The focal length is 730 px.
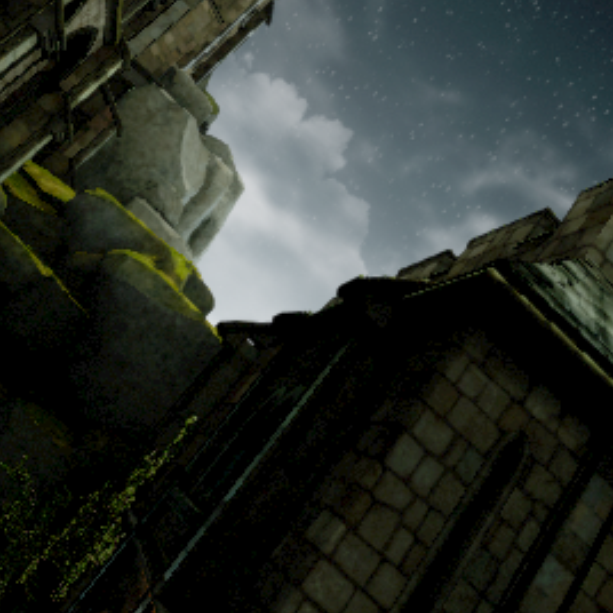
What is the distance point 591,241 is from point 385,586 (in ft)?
17.2

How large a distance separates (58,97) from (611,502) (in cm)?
1767

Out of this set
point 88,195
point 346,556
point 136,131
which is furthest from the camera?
point 136,131

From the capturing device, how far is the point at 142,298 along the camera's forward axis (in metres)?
19.7

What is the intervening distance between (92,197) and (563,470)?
1758 cm

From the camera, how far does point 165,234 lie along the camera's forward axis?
91.2 feet

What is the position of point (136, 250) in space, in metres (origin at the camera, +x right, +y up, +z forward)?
(-4.93, 1.75, 21.43)

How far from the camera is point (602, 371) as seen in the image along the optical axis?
7264 millimetres

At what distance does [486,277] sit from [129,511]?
9.78 meters

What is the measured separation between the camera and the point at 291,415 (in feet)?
29.5

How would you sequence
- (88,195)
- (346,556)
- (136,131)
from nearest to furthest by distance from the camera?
(346,556) → (88,195) → (136,131)

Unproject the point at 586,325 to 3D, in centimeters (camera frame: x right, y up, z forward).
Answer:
(300, -16, 787)

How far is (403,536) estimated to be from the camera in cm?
680

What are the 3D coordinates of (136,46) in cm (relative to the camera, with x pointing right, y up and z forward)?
(-716, 1100, 2964)

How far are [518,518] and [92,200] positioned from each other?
17.5 m

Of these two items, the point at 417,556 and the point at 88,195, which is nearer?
the point at 417,556

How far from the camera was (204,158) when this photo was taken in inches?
1257

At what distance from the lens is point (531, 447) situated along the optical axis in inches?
285

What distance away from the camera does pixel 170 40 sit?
30.6 meters

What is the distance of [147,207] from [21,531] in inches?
545

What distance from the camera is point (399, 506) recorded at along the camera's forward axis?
682cm
